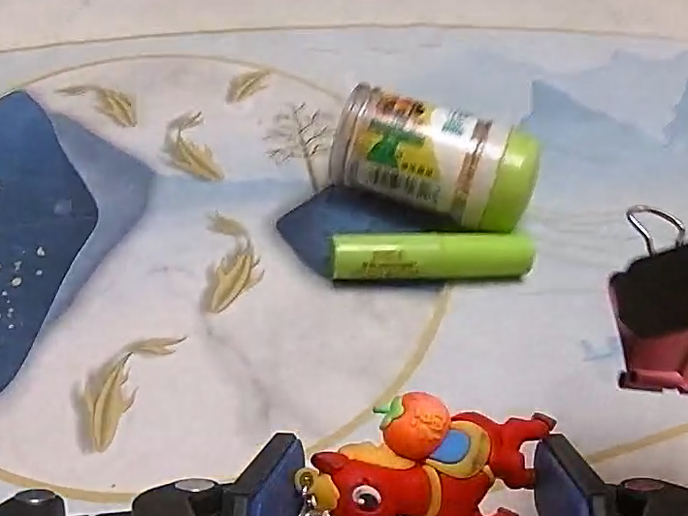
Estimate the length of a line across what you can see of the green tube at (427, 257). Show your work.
Physical size: about 8.3 cm
Edge pixels: (328, 258), (534, 256)
Size in the image = sqrt((534 - 328)^2 + (258 - 256)^2) = 206 px
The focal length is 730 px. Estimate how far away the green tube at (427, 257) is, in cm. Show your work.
Depth = focal length * physical size / size in the image = 730 * 8.3 / 206 = 29.4 cm
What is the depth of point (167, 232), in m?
0.276
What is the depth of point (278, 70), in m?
0.366
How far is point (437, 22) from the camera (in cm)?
43.5
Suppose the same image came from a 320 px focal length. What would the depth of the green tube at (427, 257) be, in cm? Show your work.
Depth = focal length * physical size / size in the image = 320 * 8.3 / 206 = 12.9 cm
